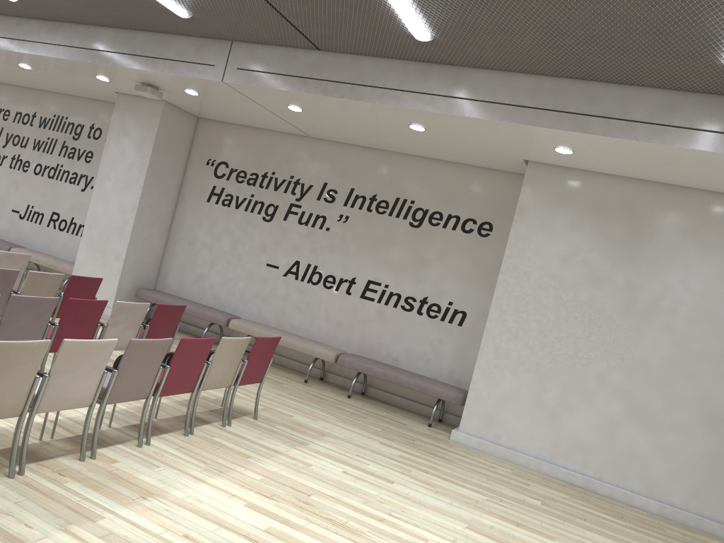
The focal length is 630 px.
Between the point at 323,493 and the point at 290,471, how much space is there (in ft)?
1.36

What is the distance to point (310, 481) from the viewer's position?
5.06 m

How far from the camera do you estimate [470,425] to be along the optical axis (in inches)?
297

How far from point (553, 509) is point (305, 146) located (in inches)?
247

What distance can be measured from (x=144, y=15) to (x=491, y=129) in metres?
4.29

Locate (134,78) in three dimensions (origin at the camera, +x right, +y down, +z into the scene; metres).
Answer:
(-3.14, -2.68, 8.66)

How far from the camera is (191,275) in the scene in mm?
10367

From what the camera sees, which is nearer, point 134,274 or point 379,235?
point 379,235

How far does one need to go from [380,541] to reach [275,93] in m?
5.20

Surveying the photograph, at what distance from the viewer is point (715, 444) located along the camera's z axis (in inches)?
258

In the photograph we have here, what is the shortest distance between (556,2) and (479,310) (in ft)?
15.3

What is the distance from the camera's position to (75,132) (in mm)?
11672

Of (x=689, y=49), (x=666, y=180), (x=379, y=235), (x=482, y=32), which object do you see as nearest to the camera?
(x=689, y=49)

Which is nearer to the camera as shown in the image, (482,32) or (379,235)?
(482,32)

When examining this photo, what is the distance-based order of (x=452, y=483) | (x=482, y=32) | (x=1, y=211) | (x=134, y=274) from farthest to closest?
1. (x=1, y=211)
2. (x=134, y=274)
3. (x=452, y=483)
4. (x=482, y=32)

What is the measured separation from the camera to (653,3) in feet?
13.9

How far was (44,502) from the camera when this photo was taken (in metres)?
3.64

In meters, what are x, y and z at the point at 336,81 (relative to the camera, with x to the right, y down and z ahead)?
(-0.28, -2.11, 6.95)

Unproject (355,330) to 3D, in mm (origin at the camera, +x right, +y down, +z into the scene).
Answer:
(-98, 854, 9163)

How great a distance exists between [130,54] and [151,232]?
9.97 feet

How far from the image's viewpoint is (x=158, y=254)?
1052cm

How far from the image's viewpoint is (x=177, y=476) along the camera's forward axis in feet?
14.7

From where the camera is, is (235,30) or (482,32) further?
(235,30)
